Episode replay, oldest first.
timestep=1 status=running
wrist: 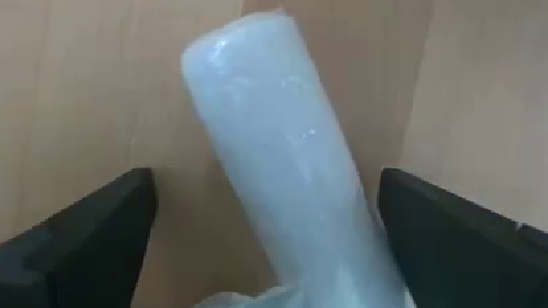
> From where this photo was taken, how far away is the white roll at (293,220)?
about 10.0 centimeters
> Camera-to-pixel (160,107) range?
about 9.9 centimeters
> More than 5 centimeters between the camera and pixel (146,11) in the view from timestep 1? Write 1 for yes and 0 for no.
1
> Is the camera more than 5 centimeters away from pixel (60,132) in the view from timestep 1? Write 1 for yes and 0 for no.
1
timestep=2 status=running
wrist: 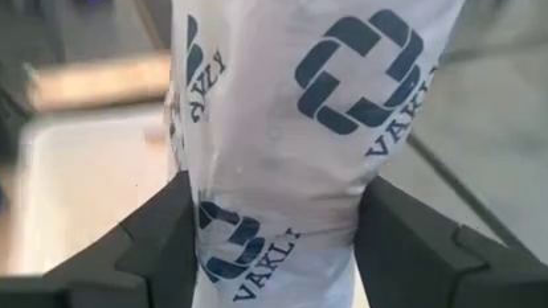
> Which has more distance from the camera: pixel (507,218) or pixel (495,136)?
pixel (495,136)
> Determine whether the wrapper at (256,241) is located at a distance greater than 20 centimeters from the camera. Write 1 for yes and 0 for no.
0
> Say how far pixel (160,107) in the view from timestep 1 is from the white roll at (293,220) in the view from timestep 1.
about 4.1 centimeters
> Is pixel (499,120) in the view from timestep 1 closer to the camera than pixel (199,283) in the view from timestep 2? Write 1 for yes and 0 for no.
0
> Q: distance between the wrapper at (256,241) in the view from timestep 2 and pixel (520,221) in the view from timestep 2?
about 221.0 centimeters
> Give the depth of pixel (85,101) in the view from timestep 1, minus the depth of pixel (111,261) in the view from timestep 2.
3.2 centimeters
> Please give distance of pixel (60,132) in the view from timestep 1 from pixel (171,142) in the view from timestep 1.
about 2.6 centimeters
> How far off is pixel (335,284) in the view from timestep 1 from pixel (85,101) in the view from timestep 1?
about 7.2 centimeters
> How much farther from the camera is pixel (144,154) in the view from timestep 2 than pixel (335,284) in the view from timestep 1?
56.5 centimeters
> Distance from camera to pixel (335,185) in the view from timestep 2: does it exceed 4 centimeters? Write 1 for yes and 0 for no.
1
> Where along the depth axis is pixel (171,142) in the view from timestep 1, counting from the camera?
about 10.0 centimeters
